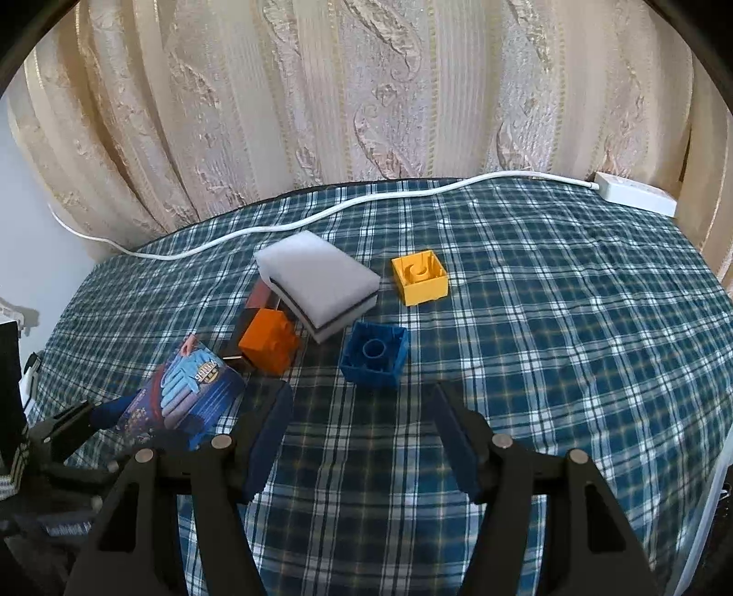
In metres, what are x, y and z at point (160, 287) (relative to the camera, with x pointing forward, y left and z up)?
(0.293, 0.258, 0.033)

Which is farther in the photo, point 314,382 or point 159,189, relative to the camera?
point 159,189

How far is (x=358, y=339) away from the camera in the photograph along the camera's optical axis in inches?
6.34

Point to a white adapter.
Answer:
(637, 197)

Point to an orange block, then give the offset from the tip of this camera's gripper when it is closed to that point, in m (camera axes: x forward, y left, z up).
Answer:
(270,342), offset (0.034, 0.056, 0.019)

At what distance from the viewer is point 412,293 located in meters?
0.184

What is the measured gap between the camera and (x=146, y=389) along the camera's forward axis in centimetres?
14.9

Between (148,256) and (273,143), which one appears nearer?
(273,143)

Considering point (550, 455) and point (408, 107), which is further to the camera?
point (408, 107)

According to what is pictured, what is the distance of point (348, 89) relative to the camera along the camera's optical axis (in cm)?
24.1

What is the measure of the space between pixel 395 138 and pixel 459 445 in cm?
32.8

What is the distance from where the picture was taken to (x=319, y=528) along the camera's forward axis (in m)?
0.110

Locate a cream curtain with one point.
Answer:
(367, 91)

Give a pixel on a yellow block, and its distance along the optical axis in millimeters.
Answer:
[419,275], 187 millimeters

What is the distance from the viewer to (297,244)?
0.672 ft

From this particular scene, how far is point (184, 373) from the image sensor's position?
0.516 ft

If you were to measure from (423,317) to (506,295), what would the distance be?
6.6cm

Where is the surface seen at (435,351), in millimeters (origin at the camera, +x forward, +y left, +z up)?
(168, -46, -24)

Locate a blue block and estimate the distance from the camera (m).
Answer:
[376,355], 0.159 m

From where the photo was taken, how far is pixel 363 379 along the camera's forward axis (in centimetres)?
15.1

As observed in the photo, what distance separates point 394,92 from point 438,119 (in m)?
0.059

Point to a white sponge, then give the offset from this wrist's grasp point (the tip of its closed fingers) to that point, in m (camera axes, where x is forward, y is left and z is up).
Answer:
(318, 284), offset (0.050, 0.029, 0.055)

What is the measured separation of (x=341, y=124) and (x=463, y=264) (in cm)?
22.0
